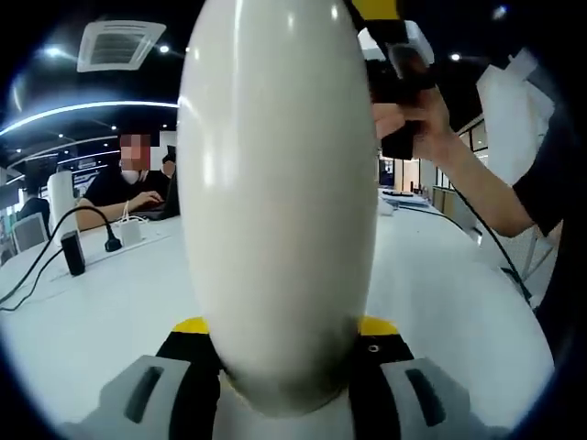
1. Would you say the spot at pixel <269, 184> or the spot at pixel <421, 276> is farther from the camera?
The spot at pixel <421, 276>
2. What's the distance to the spot at pixel <246, 134> from the camera position?
About 0.04 m
3. Estimate how far from the lens the spot at pixel <375, 276> is.
About 0.17 m
4. Which sits in front relative to the camera, the spot at pixel <345, 345> or the spot at pixel <379, 308>?
The spot at pixel <345, 345>
5. Give me the depth of the spot at pixel <144, 323>.
About 0.10 m
